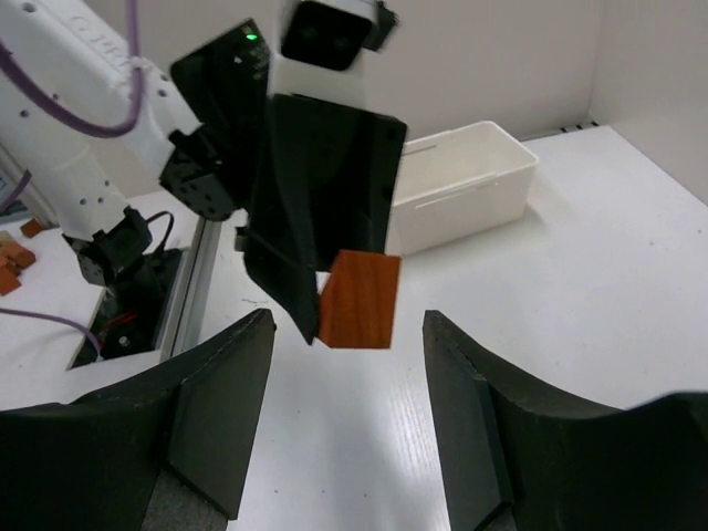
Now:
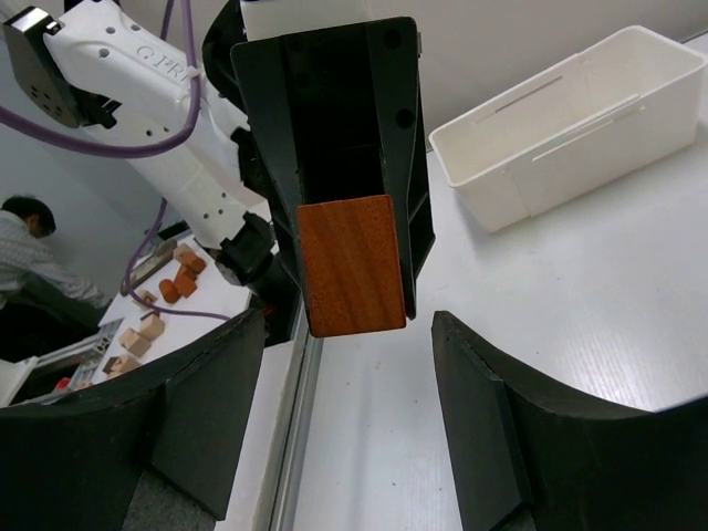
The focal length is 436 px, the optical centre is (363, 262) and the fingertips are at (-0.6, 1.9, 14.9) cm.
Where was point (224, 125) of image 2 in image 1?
[163, 124]
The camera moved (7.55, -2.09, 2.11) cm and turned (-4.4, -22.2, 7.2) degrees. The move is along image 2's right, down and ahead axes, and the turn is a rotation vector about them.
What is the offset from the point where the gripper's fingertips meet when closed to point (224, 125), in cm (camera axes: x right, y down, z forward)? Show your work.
In image 1: (163, 124)
Lens distortion: small
Corrected for the turn = (163, 124) rotated by (4.4, 22.2, -7.2) degrees = (326, 116)
Shift in x = 326 - 224 = 102 px
Pixels from centre = 326 - 363 = -37 px
Depth = (focal length * move right - pixels from centre * move ahead) / shift = (436 * 7.55 - (-37) * 2.11) / 102 = (3291.8 - (-78.07)) / 102 = 3369.87 / 102 = 33.0 cm
Right of the camera ≈ -10.7 cm
Down from the camera ≈ -10.4 cm
From the fingertips = (right, down, depth) - fingertips = (-10.7, -10.4, 33.0) - (-0.6, 1.9, 14.9) = (-10.1, -12.3, 18.1) cm
Between the fingers? no
